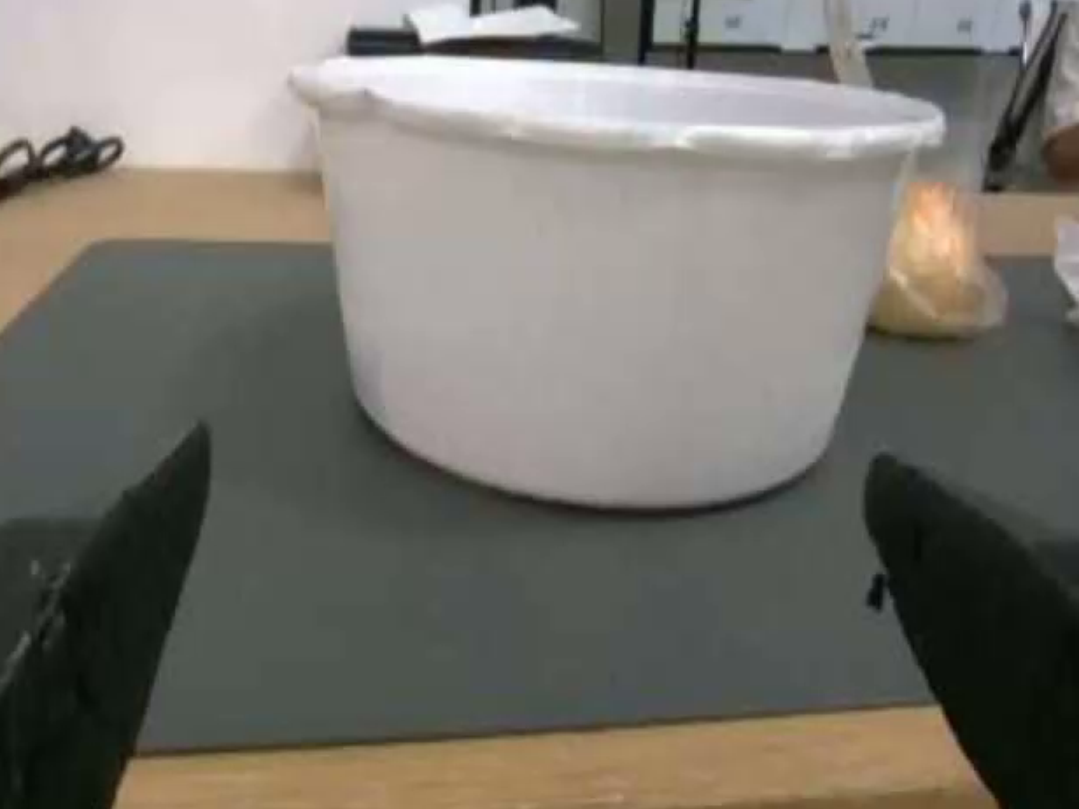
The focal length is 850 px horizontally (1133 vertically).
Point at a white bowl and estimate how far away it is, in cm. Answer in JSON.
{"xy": [610, 286], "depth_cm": 23.9}
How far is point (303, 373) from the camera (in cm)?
36.3
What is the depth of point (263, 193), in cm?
69.5
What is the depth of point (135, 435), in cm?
30.9
